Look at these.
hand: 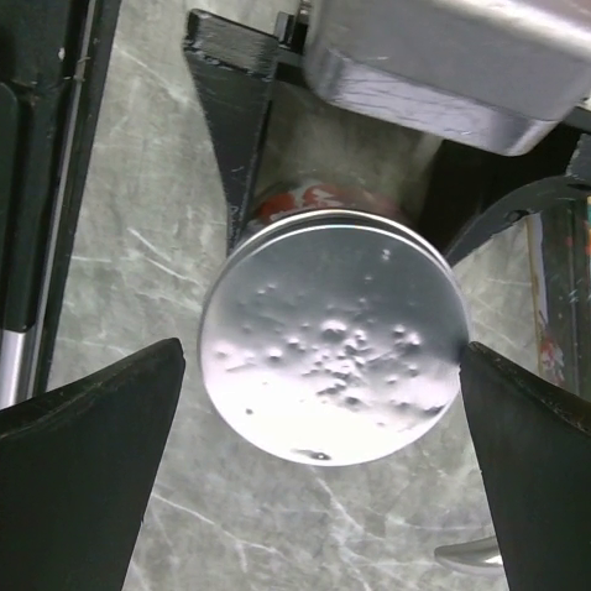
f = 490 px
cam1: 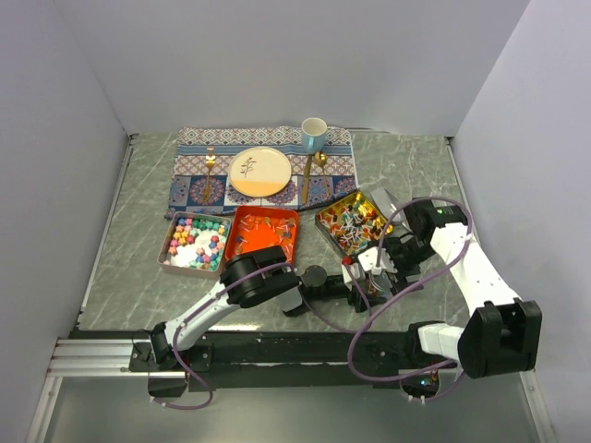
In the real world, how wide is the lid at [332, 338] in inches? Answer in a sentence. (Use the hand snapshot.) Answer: Measured across, the lid at [332, 338] comes to 3.1 inches.
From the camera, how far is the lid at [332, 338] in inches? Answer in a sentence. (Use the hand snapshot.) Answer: The lid at [332, 338] has a depth from the camera of 5.7 inches.
